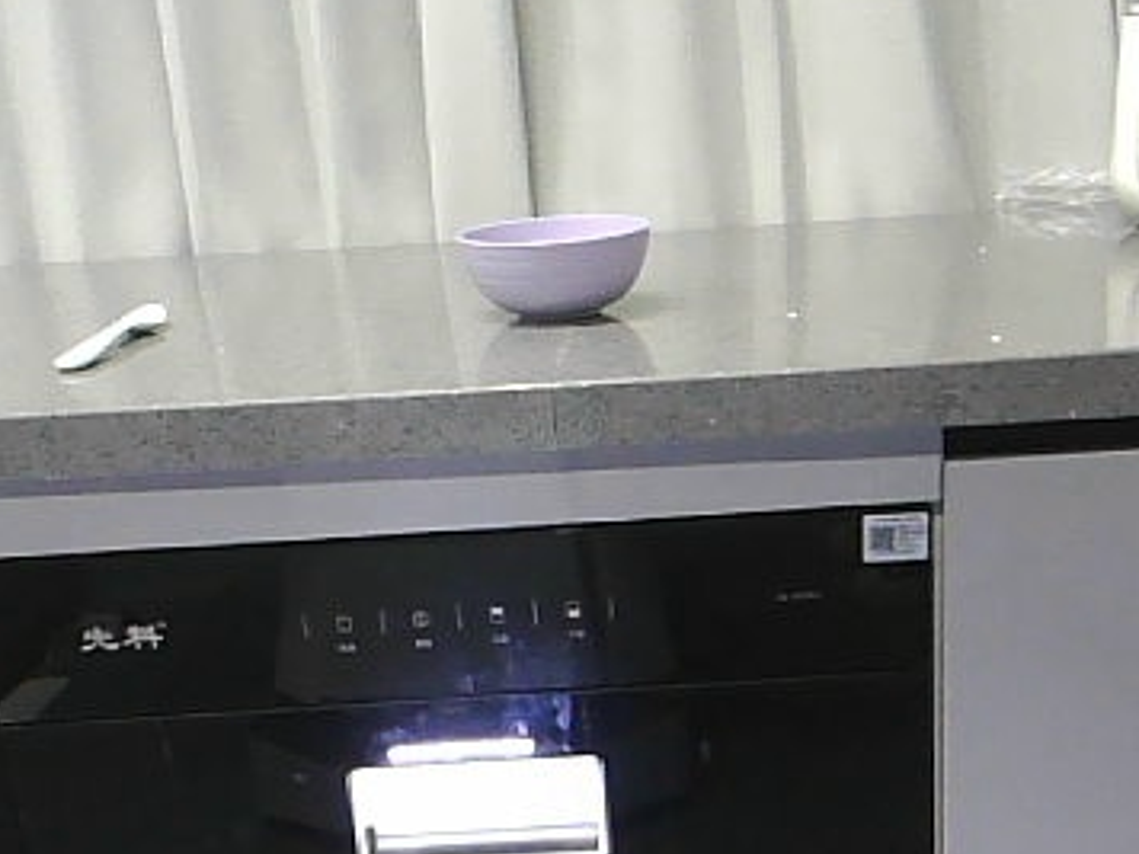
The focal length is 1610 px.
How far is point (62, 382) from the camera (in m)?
1.00
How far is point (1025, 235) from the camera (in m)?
1.34
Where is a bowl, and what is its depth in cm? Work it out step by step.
Position in the image: (545, 267)
Edge pixels: (468, 267), (641, 267)
Size in pixels = 641 - 468 = 173 px
Actual size ≈ 11.4 cm
Distance from the camera = focal length × actual size / size in pixels = 1610 × 11.4 / 173 = 106.1 cm
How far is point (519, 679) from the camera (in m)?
1.00
